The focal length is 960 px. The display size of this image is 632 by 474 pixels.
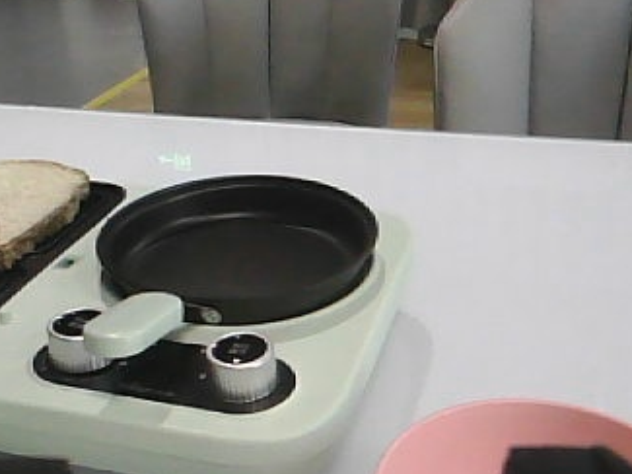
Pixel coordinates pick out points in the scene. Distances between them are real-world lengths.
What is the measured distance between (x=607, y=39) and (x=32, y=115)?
757 millimetres

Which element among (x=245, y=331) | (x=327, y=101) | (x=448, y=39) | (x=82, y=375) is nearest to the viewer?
(x=82, y=375)

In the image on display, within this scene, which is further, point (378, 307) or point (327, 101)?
point (327, 101)

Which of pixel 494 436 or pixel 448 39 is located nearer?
pixel 494 436

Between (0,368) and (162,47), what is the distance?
134.3 cm

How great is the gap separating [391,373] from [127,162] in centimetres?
41.2

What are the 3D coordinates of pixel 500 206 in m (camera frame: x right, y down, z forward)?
(0.146, -0.024, 0.770)

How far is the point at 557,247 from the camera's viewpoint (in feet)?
2.31

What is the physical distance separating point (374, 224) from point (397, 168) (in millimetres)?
298

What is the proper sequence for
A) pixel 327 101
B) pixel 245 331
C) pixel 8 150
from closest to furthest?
1. pixel 245 331
2. pixel 8 150
3. pixel 327 101

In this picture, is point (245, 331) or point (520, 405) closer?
point (520, 405)

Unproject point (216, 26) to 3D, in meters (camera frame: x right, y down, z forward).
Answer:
(-0.187, -0.395, 1.800)

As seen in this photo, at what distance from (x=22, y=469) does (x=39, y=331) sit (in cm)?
41.1

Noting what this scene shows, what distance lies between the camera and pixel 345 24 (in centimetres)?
175.2

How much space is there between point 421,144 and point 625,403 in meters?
0.41

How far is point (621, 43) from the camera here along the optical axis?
1302mm

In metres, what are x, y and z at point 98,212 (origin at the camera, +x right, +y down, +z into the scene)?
(-0.146, -0.016, 0.636)

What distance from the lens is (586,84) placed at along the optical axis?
1316mm

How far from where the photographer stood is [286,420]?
0.43m

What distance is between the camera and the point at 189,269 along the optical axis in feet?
1.86

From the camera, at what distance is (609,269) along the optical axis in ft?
2.21

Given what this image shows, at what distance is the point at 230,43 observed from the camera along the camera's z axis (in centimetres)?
181.5

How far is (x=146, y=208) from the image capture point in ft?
1.96
